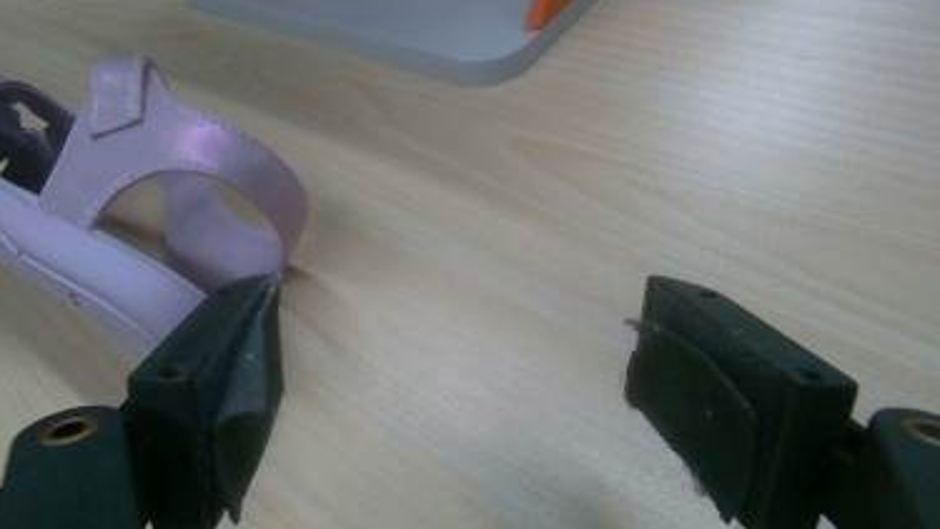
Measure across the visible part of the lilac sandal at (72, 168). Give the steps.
Physical span: about 6.7 cm
Edge pixels: (2, 263), (151, 64)
Apparent span = sqrt((151 - 2)^2 + (263 - 64)^2) = 249 px
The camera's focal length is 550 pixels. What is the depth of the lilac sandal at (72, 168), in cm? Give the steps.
Distance from the camera = focal length * physical span / apparent span = 550 * 6.7 / 249 = 14.8 cm
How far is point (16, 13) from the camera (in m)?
0.37
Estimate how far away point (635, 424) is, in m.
0.13
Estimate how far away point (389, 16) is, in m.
0.26
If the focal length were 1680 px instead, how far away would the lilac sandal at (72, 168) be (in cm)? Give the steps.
Distance from the camera = focal length * physical span / apparent span = 1680 * 6.7 / 249 = 45.2 cm
